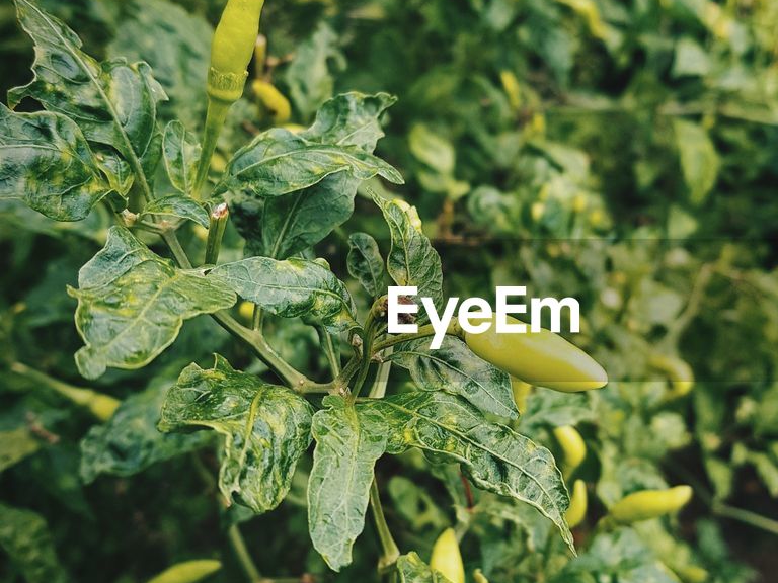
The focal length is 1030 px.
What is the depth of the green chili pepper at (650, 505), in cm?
33.1
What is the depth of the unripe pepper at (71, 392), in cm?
35.9
